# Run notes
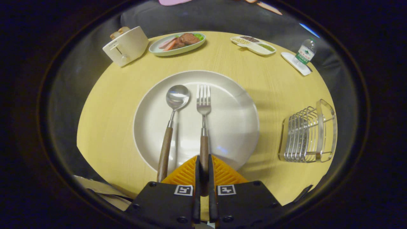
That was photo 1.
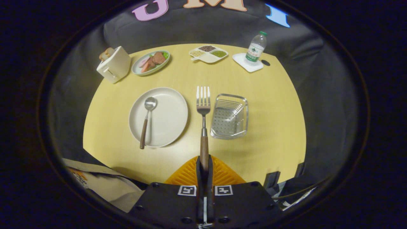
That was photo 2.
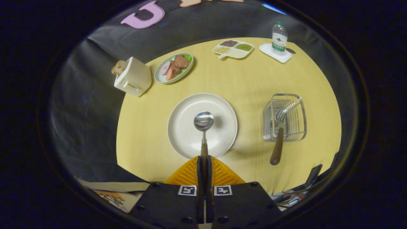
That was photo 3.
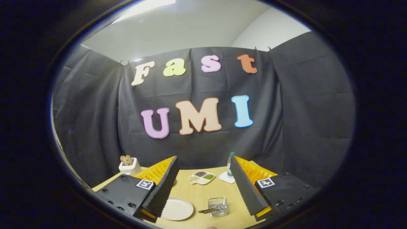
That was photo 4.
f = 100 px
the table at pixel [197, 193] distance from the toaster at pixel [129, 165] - 477 millimetres
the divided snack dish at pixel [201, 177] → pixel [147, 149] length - 590 millimetres
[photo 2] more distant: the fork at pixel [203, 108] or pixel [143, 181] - pixel [143, 181]
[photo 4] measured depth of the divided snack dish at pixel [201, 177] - 614 millimetres
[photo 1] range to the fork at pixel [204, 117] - 171 millimetres
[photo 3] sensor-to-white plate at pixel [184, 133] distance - 302 millimetres
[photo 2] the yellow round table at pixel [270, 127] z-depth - 299 millimetres
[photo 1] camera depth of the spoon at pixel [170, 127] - 151 millimetres
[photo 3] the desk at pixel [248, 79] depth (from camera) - 292 millimetres
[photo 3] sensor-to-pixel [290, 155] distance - 189 millimetres
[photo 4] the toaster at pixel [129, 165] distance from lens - 486 millimetres
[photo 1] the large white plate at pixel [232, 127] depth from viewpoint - 167 millimetres
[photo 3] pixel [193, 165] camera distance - 113 millimetres
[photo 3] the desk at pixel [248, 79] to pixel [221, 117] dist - 167 millimetres
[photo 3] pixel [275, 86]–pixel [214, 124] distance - 232 millimetres
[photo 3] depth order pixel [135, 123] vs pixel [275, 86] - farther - pixel [135, 123]
